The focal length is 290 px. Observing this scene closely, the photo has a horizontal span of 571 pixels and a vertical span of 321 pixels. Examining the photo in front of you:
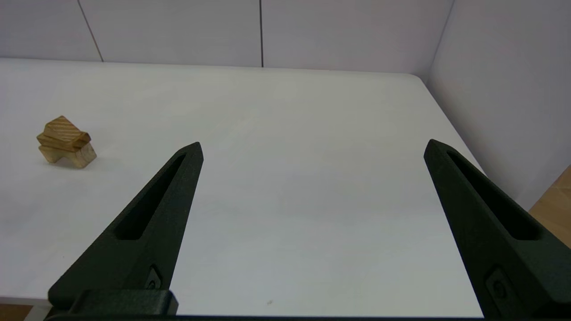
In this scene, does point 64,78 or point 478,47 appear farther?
point 64,78

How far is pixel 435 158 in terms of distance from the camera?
4.47 inches

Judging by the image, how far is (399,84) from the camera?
606mm

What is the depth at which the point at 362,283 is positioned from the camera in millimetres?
260

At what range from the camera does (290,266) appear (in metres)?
0.273

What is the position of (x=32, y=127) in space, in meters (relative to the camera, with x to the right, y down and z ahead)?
(-0.404, -0.055, 0.455)

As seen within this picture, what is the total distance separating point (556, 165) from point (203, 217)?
0.404m

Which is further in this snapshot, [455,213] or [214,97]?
[214,97]

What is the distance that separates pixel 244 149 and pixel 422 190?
243 mm

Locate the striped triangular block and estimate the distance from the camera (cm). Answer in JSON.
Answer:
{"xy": [63, 127], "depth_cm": 36.0}

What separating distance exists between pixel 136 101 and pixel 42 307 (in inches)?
14.76

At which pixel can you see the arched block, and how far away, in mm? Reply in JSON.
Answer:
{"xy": [67, 155], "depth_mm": 360}

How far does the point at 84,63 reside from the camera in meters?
0.670

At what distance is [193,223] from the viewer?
31.1 centimetres

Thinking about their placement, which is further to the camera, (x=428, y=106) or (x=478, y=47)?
(x=428, y=106)

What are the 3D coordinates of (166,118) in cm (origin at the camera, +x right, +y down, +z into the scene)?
(-20.0, -7.3, 48.2)

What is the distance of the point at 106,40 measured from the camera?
2.082ft

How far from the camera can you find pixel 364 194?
34.9 centimetres

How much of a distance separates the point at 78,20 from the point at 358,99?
0.613m
